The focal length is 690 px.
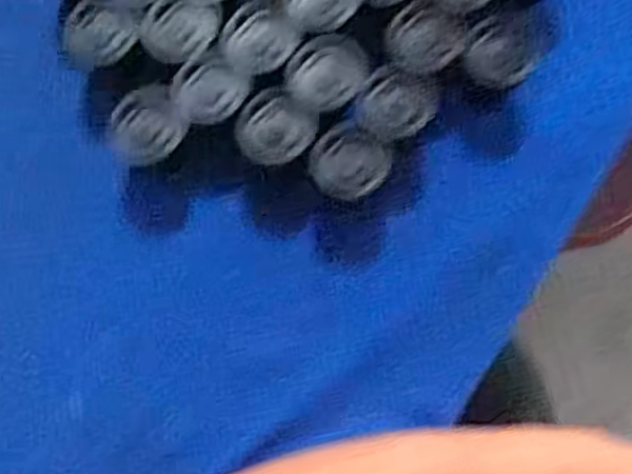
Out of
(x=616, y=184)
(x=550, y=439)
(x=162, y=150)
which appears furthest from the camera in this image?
(x=616, y=184)

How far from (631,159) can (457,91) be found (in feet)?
2.081

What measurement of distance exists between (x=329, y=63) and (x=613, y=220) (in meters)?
0.700

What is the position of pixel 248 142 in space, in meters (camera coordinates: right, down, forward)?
(-0.033, -0.045, 0.330)

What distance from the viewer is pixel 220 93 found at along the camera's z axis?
1.097ft

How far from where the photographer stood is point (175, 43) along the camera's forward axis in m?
0.338

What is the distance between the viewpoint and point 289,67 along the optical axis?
33.6cm

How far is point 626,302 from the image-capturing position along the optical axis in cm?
99.2

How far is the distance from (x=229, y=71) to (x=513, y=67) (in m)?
0.138

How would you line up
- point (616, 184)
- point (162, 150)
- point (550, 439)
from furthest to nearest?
point (616, 184)
point (162, 150)
point (550, 439)

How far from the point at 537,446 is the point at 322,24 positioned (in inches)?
8.48

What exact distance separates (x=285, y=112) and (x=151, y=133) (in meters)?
0.066

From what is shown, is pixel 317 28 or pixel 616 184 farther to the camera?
pixel 616 184

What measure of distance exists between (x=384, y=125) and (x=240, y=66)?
0.076 meters

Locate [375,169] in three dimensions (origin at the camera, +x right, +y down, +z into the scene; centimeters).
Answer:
(2.8, -3.2, 32.6)

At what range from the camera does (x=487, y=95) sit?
13.34 inches

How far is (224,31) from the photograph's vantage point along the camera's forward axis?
0.340 m

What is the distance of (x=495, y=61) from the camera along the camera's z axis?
1.117 ft

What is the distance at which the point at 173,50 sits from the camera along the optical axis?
0.337 metres

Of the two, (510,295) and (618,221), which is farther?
(618,221)

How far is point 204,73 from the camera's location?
0.336m

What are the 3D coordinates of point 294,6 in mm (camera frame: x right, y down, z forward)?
(-11, -114, 343)
